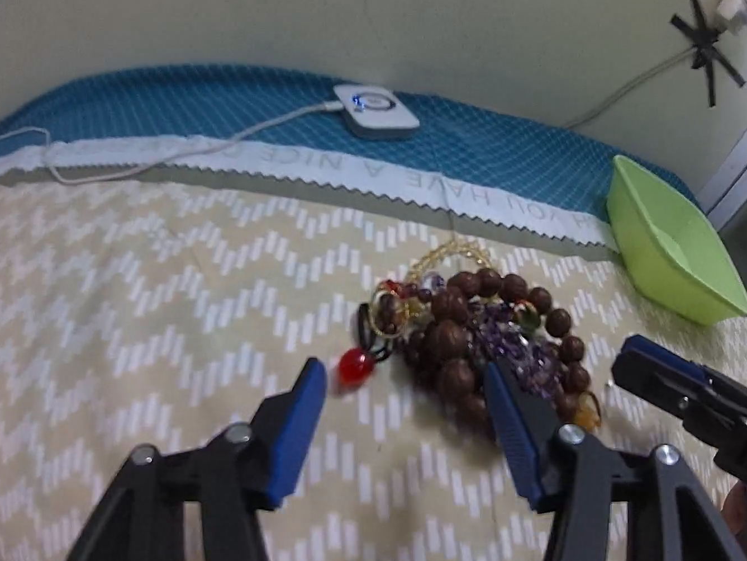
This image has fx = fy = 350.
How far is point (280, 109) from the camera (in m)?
0.27
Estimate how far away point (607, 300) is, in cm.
22.4
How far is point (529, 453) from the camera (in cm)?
7.2
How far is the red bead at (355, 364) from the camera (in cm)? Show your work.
Physical size ≈ 1.8 cm
Endpoints: (340, 383), (367, 352)
Size in pixels = √((367 - 340)² + (383 - 352)²) = 41 px
Distance = focal length · physical size / size in pixels = 350 · 1.8 / 41 = 15.4 cm
